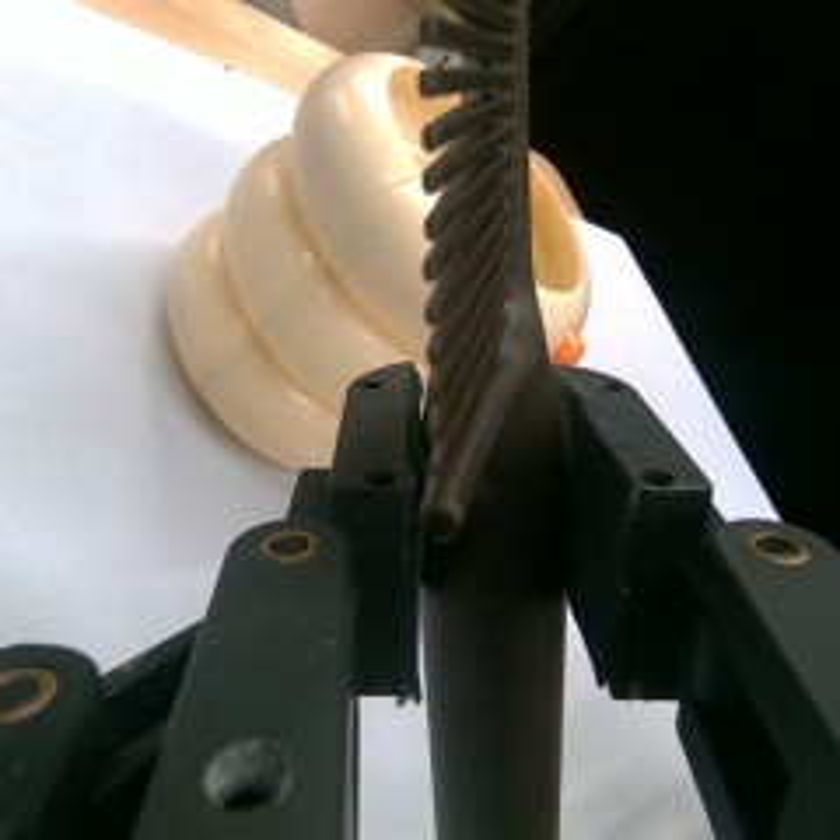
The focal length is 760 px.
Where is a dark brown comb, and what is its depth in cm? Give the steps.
Pixel: (484, 348)
Endpoints: (426, 271), (531, 270)
Size in pixels = √((531 - 426)² + (271 - 270)²) = 105 px
True size ≈ 1.2 cm
Depth = focal length · true size / size in pixels = 760 · 1.2 / 105 = 8.7 cm
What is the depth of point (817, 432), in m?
1.159
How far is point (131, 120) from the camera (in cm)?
28.0
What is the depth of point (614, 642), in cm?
8.2
